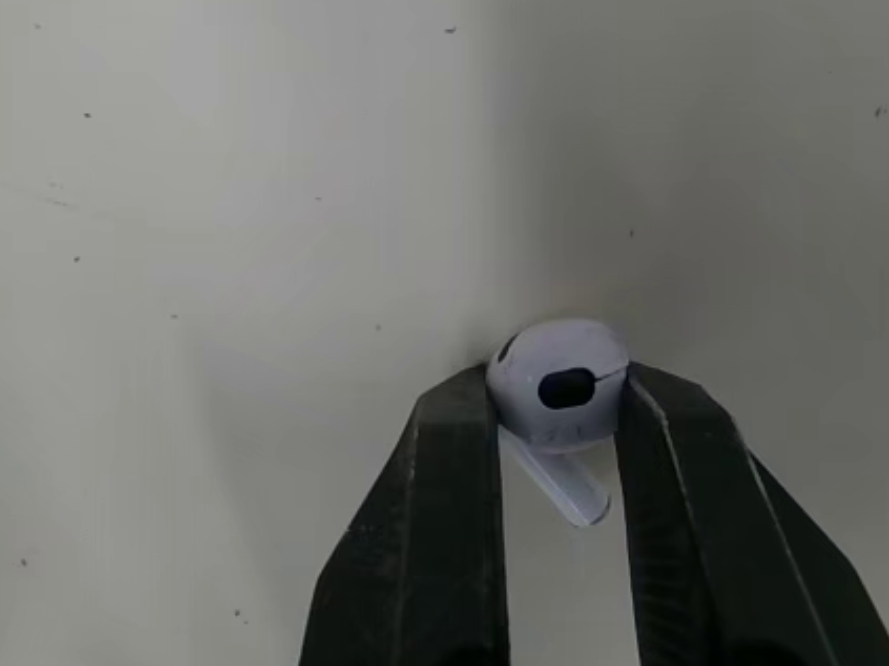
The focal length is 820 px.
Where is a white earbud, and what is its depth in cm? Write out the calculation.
Position in the image: (555, 379)
Endpoints: (541, 485), (563, 321)
Apparent size = √((563 − 541)² + (485 − 321)²) = 165 px
Real size ≈ 2.0 cm
Distance = focal length × real size ÷ apparent size = 820 × 2.0 ÷ 165 = 9.9 cm
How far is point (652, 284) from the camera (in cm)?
9.9
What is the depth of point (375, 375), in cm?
10.2
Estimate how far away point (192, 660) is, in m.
0.118
